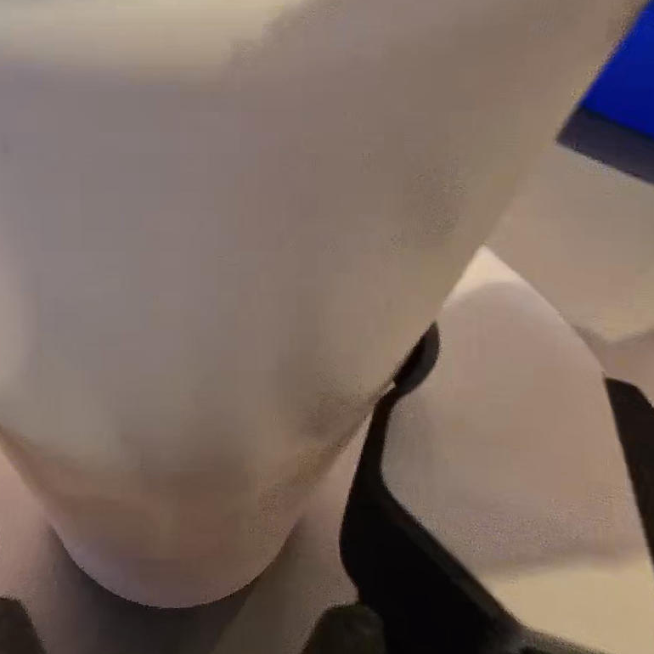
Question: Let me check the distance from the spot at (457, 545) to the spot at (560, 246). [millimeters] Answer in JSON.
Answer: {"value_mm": 212}

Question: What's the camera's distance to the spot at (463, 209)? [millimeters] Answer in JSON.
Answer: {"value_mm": 56}

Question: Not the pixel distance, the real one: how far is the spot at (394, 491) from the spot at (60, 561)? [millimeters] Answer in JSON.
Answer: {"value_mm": 139}

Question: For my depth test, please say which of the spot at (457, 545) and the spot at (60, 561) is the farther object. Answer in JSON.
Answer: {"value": "spot at (60, 561)"}

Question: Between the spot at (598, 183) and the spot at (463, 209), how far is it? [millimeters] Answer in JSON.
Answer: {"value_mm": 253}

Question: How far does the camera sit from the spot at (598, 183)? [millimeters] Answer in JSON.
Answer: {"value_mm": 287}

